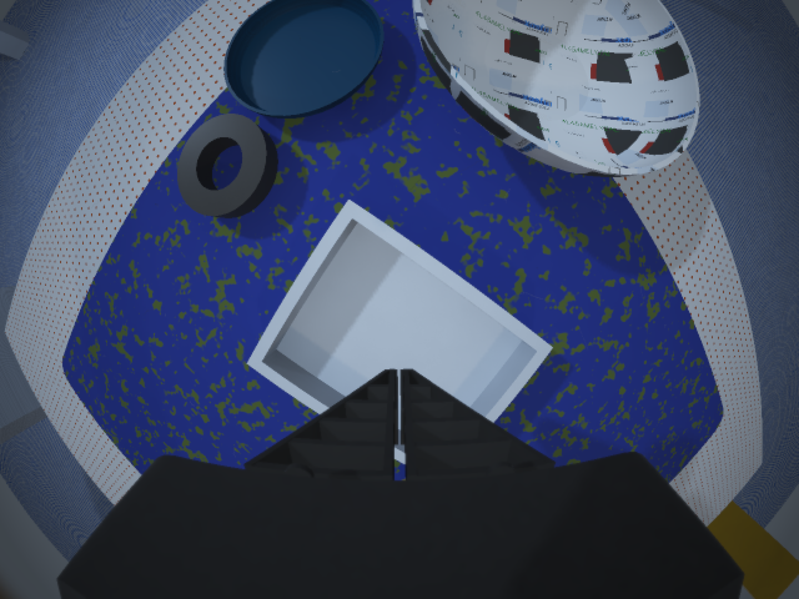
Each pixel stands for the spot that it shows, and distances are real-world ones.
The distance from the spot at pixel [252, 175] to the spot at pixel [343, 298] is 0.086 metres.
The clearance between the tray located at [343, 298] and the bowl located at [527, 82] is 0.064 metres.
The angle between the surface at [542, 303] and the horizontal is 0 degrees.
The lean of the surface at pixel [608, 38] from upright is 49 degrees.
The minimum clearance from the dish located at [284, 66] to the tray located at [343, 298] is 0.057 metres.
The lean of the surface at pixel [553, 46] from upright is 90 degrees.
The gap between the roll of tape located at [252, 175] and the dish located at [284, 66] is 0.005 metres.
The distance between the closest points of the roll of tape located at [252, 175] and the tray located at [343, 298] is 0.050 metres.
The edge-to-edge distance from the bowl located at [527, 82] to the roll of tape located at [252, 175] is 0.095 metres.
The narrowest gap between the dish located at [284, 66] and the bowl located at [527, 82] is 0.028 metres.
